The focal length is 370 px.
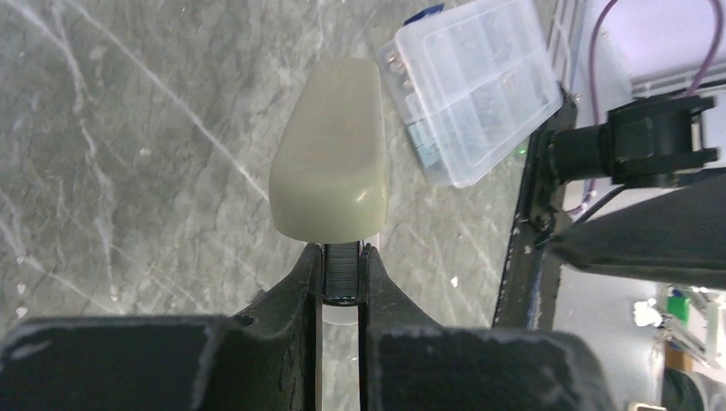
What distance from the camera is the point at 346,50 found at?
287 millimetres

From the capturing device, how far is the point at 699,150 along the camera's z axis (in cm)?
32.9

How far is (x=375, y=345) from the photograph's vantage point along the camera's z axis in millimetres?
33

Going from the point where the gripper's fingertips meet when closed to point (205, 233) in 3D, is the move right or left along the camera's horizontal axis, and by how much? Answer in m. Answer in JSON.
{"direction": "left", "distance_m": 0.087}

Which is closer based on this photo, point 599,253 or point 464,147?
point 599,253

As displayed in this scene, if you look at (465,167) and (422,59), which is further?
(465,167)

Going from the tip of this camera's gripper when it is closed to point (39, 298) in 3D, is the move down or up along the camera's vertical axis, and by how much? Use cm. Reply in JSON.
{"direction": "down", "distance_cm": 2.6}

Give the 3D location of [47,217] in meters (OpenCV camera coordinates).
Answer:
(-0.152, 0.004, 0.176)

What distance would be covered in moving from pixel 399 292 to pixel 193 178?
0.551 ft

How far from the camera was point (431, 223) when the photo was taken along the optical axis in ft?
1.10

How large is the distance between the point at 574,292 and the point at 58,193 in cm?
54.5

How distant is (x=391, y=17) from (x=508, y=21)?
0.12m

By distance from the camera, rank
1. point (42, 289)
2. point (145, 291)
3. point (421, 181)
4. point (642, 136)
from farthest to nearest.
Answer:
1. point (642, 136)
2. point (421, 181)
3. point (145, 291)
4. point (42, 289)

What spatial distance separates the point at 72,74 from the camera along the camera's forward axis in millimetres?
184

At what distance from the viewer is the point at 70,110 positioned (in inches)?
7.22

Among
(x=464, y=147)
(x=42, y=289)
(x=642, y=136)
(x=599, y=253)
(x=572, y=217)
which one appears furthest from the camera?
(x=572, y=217)

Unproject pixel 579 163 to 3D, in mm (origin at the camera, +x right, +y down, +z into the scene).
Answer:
(248, -51, 419)

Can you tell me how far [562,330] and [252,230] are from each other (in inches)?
16.64

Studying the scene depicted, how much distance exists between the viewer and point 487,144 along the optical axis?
32.2 cm

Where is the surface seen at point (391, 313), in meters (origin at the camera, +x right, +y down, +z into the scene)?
(0.006, 0.023, 0.080)

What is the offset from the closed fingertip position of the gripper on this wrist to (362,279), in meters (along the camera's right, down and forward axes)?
(0.006, 0.003, -0.045)

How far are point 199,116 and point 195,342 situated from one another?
21.5 centimetres

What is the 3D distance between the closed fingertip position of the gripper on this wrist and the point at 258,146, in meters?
0.12

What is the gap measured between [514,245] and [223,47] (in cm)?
34.7

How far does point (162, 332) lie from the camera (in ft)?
0.11

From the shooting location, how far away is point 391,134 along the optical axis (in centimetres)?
31.2
